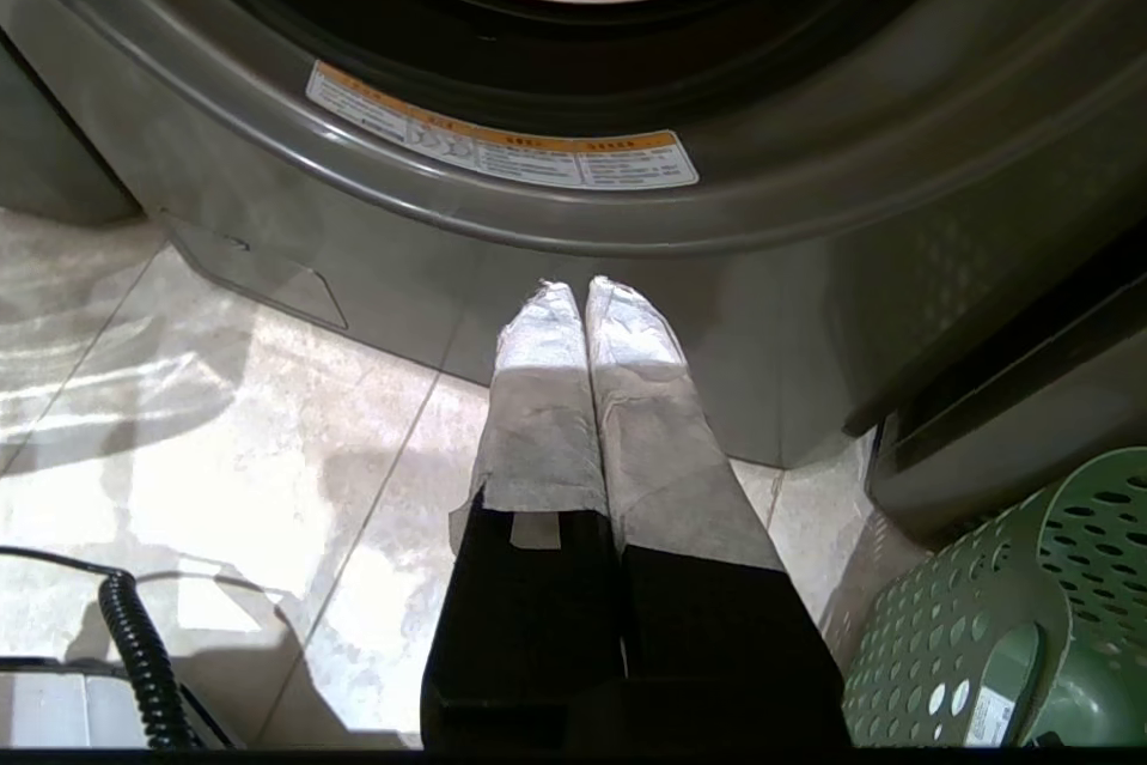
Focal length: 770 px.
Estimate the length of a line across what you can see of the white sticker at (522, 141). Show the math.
Real size ≈ 24.9 cm
Edges: (312, 101), (698, 176)
Apparent size = √((698 - 312)² + (176 - 101)²) = 393 px
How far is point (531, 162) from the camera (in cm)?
47.2
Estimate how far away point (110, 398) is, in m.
0.776
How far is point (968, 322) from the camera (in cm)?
44.0
